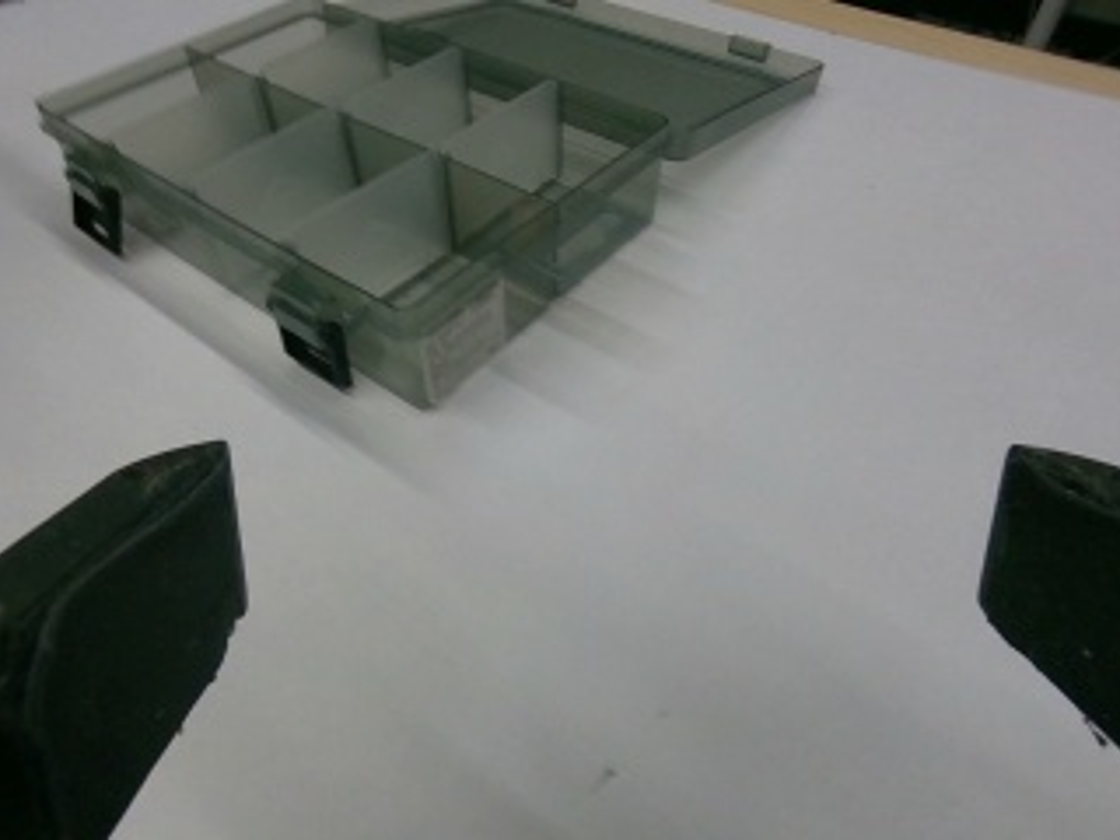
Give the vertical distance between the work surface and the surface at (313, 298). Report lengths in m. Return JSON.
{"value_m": 0.033}

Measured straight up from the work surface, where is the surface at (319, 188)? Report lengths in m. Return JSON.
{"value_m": 0.018}

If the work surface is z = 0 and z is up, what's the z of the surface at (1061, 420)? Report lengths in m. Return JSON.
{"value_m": 0.000}

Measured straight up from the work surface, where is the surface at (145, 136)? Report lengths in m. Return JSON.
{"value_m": 0.037}

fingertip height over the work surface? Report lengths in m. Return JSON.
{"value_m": 0.080}

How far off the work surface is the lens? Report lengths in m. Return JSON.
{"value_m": 0.169}

